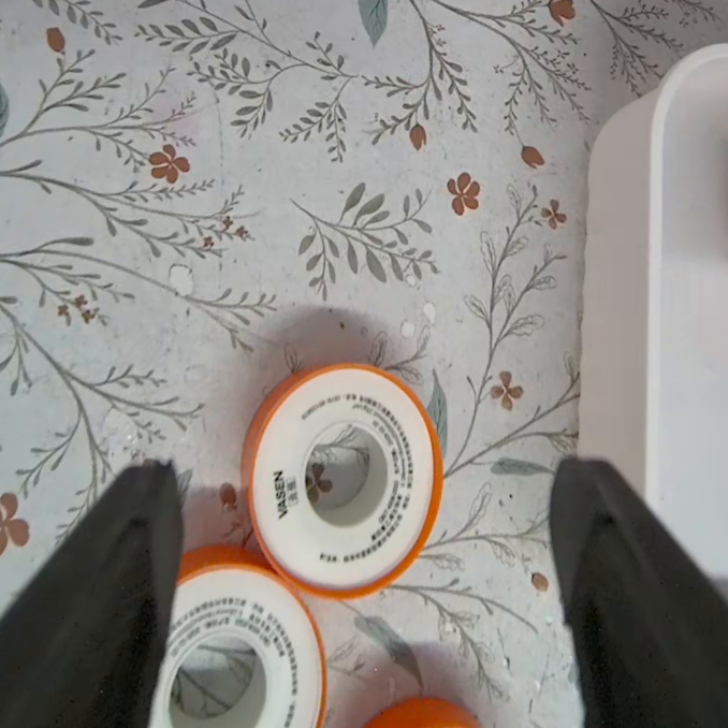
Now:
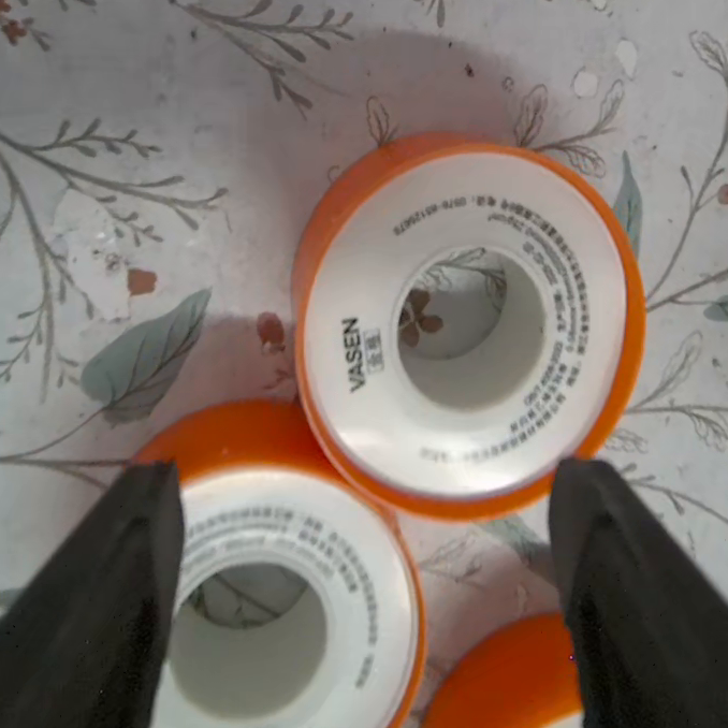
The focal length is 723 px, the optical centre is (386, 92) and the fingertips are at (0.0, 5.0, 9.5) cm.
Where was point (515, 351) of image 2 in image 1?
[374, 495]
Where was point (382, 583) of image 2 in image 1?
[300, 648]
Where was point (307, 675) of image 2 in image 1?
[252, 726]
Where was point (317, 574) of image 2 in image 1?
[260, 644]
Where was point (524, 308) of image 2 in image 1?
[377, 467]
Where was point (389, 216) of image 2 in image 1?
[298, 409]
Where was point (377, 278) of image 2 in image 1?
[293, 447]
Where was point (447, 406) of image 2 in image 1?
[334, 525]
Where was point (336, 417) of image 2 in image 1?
[270, 534]
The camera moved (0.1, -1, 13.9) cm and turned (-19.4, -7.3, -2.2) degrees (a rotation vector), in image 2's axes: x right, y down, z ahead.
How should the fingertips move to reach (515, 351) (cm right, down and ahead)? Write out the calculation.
Same point in image 1: (374, 495)
Lens distortion: small, but non-square pixels can throw off triangulation
Depth ≈ 15.4 cm
Right of the camera ≈ 2.8 cm
Down from the camera ≈ 5.2 cm
From the fingertips = (right, down, depth) - fingertips = (2.8, 5.2, 15.4) - (0.0, 5.0, 9.5) = (2.8, 0.2, 5.9) cm
Between the fingers? no
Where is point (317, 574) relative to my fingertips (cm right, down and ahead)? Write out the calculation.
Same point in image 1: (260, 644)
Lens distortion: small, but non-square pixels can throw off triangulation
Depth ≈ 13.9 cm
Right of the camera ≈ -1.3 cm
Down from the camera ≈ 8.7 cm
From the fingertips = (right, down, depth) - fingertips = (-1.3, 8.7, 13.9) - (0.0, 5.0, 9.5) = (-1.3, 3.7, 4.4) cm
Between the fingers? no
